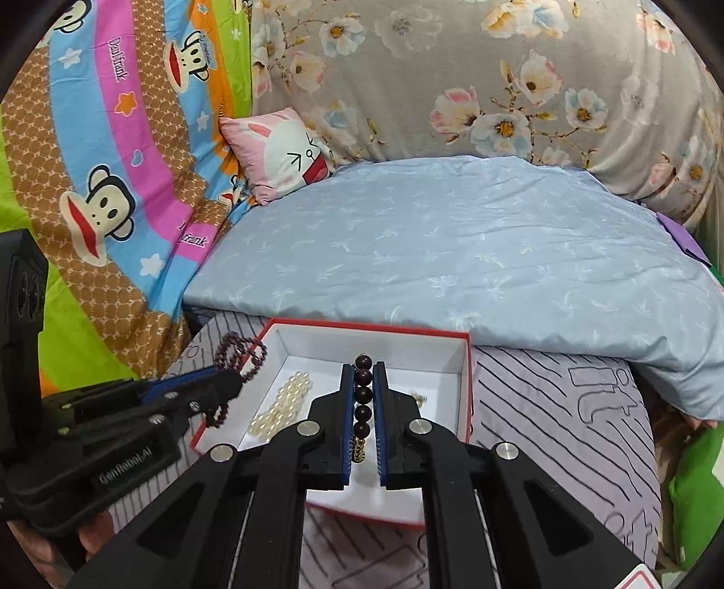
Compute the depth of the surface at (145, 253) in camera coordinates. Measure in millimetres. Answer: approx. 463 mm
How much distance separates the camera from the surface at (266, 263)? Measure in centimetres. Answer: approx. 50.1 cm
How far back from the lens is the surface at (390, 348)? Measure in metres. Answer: approx. 0.299 m
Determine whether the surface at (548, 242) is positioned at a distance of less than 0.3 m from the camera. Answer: nope
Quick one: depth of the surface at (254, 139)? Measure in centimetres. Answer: approx. 73.8 cm
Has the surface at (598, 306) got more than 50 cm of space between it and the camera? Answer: nope
